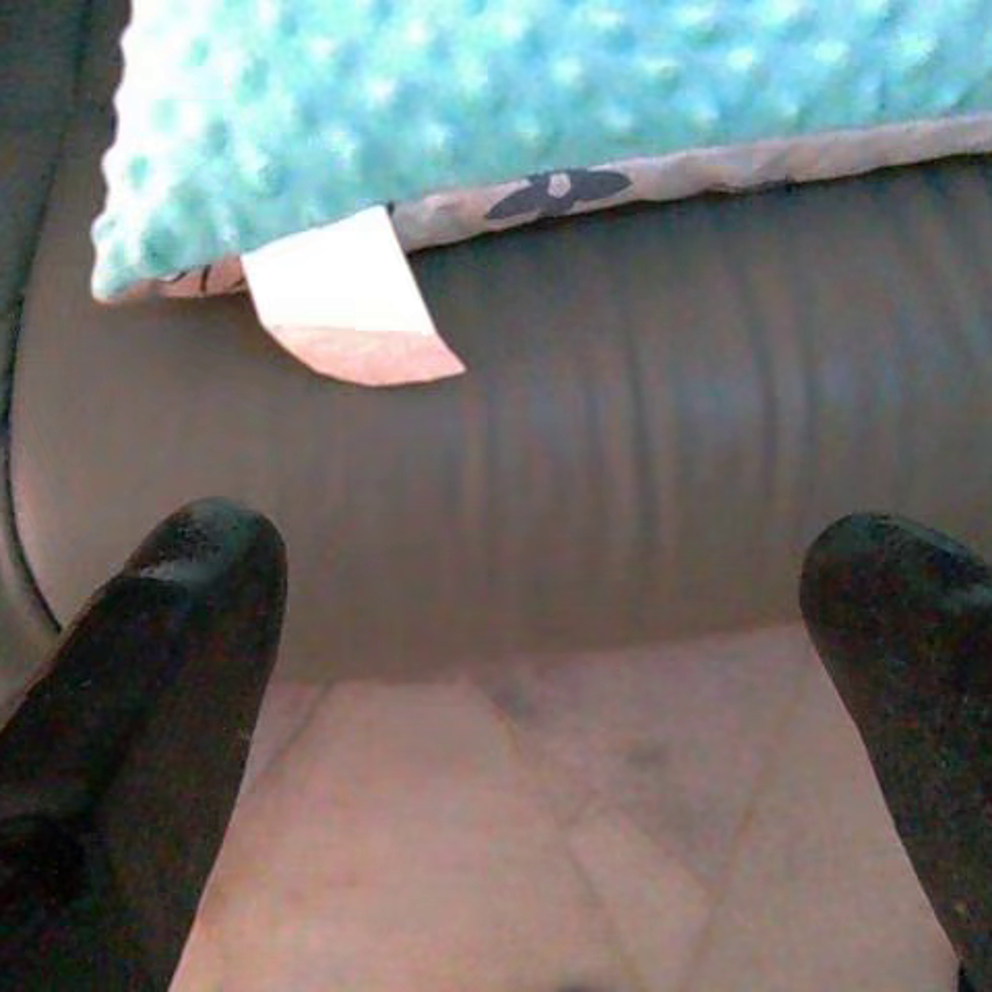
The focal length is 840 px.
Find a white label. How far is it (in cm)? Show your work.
Pixel: (350, 302)
Opposite edges: (306, 232), (381, 384)
Apparent size = sqrt((381 - 306)^2 + (384 - 232)^2) = 169 px
True size ≈ 4.9 cm
Distance from the camera = focal length * true size / apparent size = 840 * 4.9 / 169 = 24.4 cm
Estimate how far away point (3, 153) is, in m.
0.334
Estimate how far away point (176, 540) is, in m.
0.085
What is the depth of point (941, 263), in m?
0.274
